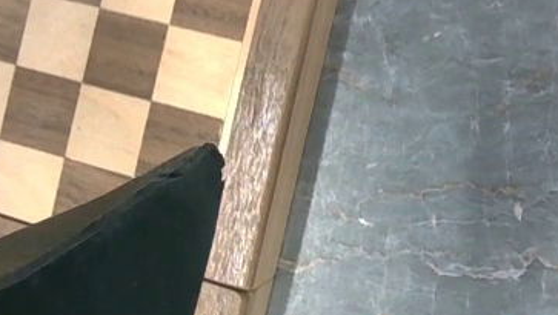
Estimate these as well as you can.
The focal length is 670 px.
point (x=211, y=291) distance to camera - 260 mm
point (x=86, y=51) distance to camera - 274 mm
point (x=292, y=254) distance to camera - 275 mm
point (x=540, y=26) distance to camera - 232 mm
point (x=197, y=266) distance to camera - 142 mm
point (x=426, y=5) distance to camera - 248 mm
